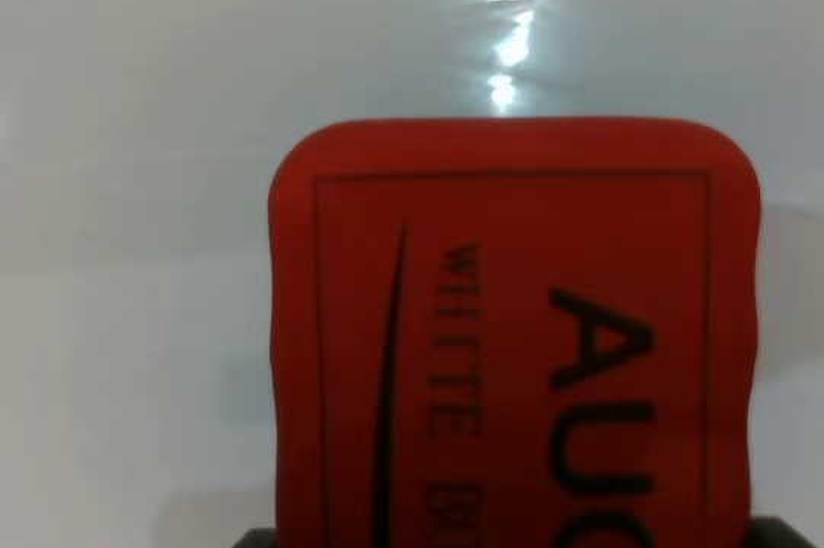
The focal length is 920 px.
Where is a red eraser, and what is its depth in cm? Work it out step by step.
Pixel: (512, 337)
Opposite edges: (276, 402), (747, 402)
Size in the image = 747 - 276 = 471 px
Real size ≈ 5.0 cm
Distance from the camera = focal length * real size / size in the image = 920 * 5.0 / 471 = 9.8 cm
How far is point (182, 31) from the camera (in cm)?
13.7
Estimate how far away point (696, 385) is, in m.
0.099
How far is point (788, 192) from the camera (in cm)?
15.1
